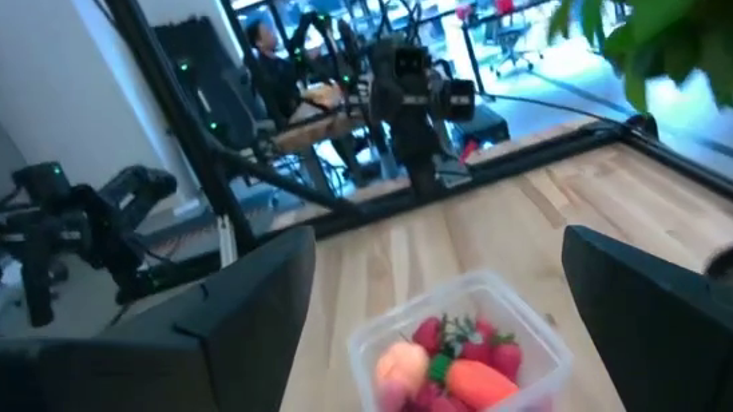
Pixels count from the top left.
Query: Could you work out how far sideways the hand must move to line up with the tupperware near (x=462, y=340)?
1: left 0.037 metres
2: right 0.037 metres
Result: 2
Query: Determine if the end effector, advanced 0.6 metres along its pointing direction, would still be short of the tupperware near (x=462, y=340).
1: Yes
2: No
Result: 2
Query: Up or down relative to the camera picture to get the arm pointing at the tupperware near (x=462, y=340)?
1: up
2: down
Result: 2
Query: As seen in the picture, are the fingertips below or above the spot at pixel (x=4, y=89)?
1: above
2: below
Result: 2
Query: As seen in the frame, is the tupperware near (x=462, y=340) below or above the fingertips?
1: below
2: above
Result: 1
